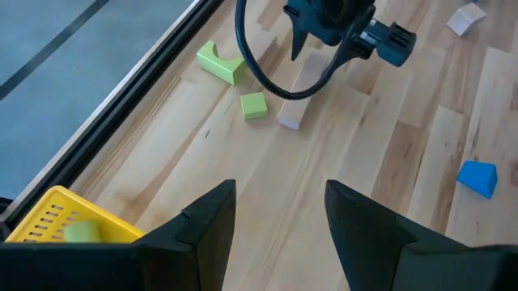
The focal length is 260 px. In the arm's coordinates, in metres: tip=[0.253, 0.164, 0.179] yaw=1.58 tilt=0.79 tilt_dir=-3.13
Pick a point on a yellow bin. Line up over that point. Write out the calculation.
Yellow bin: pixel (48, 218)
Spot straight below the gripper: (272, 242)
Offset right in the picture ≈ -0.219 m
Offset up in the picture ≈ 0.016 m
Picture right, in the arm's axes = (cos(yaw), sin(yaw)) = (cos(1.58), sin(1.58)) = (-0.009, 1.000)
Picture up, in the arm's axes = (-sin(yaw), cos(yaw)) = (-1.000, -0.009)
Move = offset right × picture right + offset up × picture up = -0.219 × (-0.009, 1.000) + 0.016 × (-1.000, -0.009) = (-0.014, -0.219) m
Goal = tip + move = (0.253, 0.164) + (-0.014, -0.219) = (0.239, -0.055) m
Distance to move = √((-0.014)² + (-0.219)²) = 0.219 m
Already lined up (within 0.02 m)? 0.219 ≥ 0.02, so no
